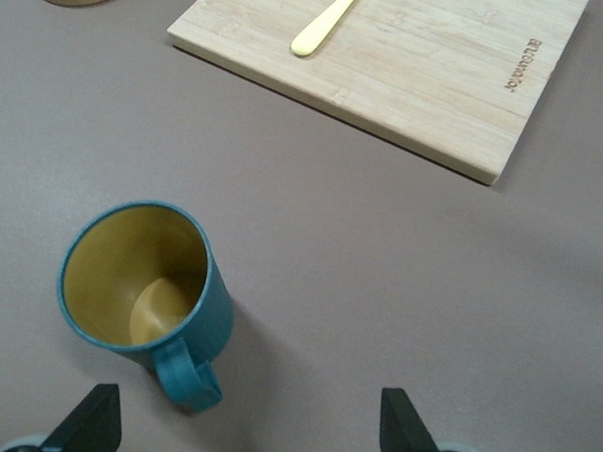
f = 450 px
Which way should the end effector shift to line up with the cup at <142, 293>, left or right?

Going by the photo, left.

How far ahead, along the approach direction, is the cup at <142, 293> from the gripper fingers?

6.2in ahead.

